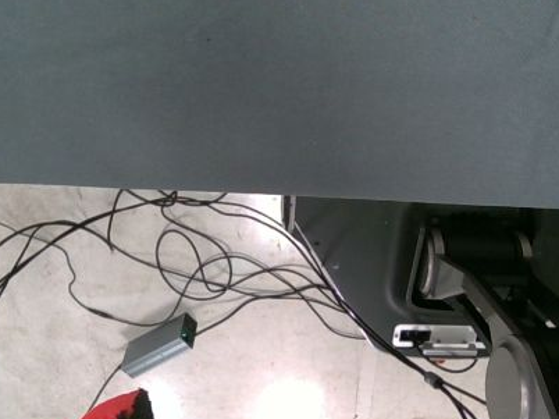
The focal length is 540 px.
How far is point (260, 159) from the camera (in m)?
0.220
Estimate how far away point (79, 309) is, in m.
1.426
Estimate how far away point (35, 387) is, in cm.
160.9
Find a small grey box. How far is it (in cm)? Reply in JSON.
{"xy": [171, 338], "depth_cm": 137.7}
